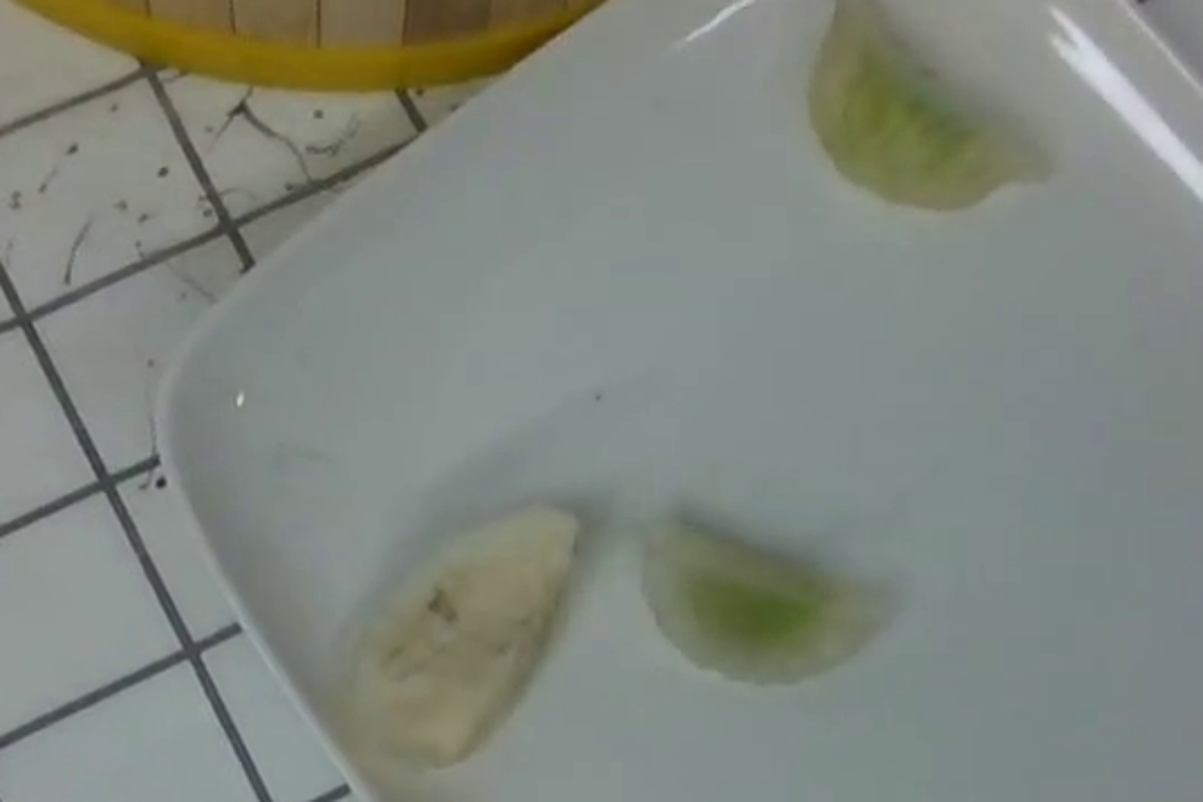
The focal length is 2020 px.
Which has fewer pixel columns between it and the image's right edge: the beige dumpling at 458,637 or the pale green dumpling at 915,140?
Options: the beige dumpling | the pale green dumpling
the pale green dumpling

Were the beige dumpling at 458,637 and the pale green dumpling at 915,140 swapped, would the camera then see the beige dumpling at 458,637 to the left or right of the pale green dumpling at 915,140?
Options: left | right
right

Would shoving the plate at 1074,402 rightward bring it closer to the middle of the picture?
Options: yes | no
no

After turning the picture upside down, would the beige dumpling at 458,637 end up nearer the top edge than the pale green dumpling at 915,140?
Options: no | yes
yes

